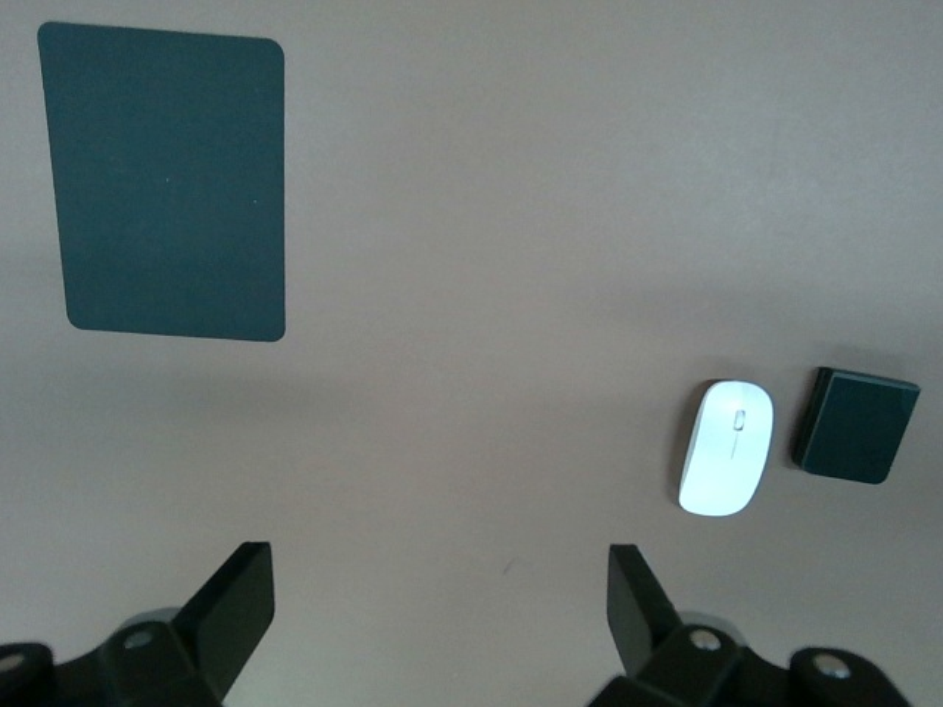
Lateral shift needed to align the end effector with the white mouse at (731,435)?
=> Right by 20.2 cm
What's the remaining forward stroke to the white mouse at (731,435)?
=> Approx. 26.4 cm
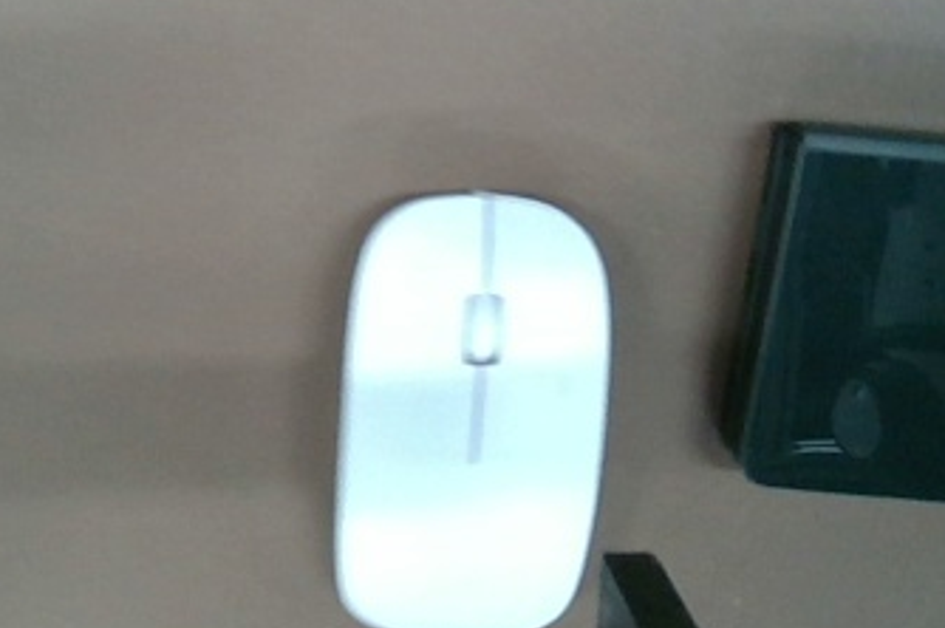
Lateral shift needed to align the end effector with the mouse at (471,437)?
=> Right by 3.8 cm
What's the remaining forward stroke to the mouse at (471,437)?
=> Approx. 7.9 cm
